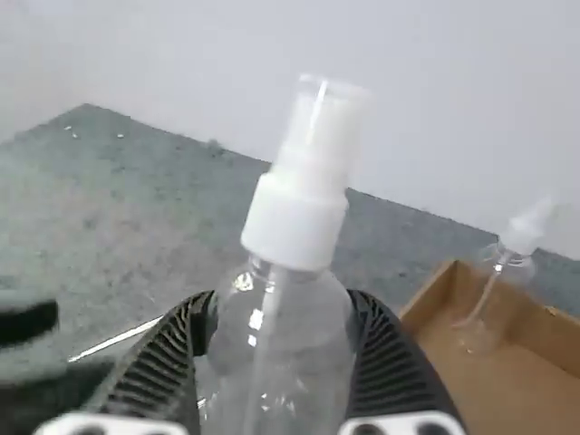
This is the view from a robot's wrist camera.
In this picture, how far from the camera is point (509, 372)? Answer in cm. 40.0
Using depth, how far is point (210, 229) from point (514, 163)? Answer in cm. 40.1
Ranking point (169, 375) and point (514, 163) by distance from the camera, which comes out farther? point (514, 163)
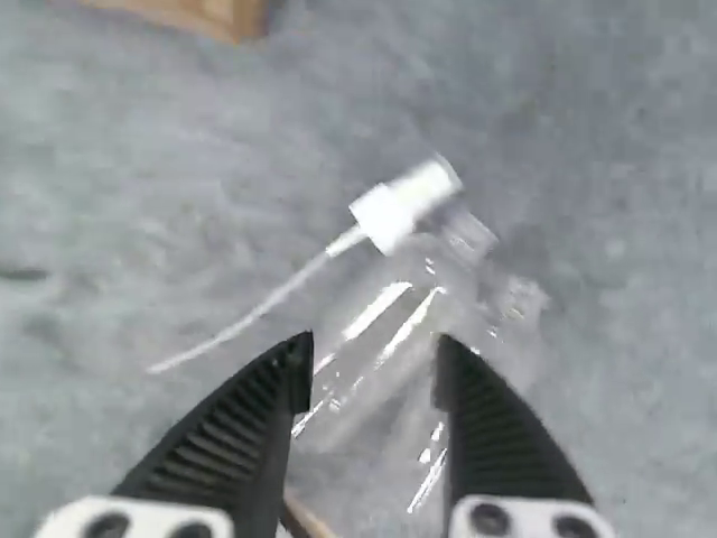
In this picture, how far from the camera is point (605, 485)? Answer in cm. 25.6
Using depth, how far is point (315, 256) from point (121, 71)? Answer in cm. 10.5
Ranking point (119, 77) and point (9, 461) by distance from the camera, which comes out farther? point (9, 461)
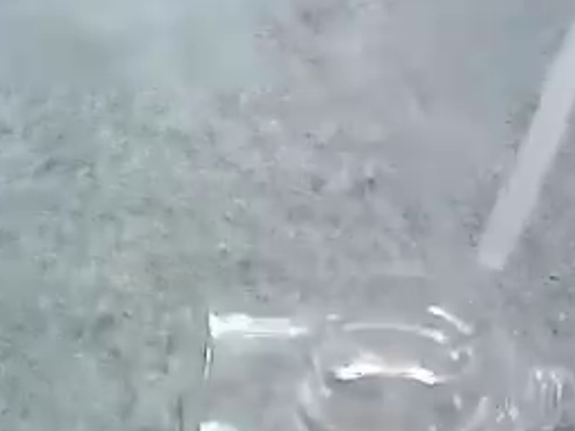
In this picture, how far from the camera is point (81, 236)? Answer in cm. 31.8
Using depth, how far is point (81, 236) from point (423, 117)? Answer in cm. 13.5
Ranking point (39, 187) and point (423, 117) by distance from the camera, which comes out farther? point (423, 117)
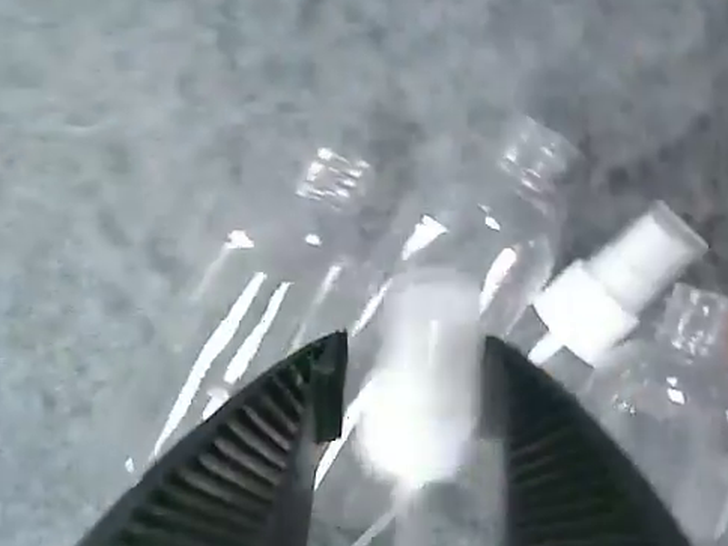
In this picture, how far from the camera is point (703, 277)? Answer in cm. 17.8
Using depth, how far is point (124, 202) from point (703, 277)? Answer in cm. 19.4
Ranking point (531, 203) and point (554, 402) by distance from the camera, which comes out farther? point (531, 203)
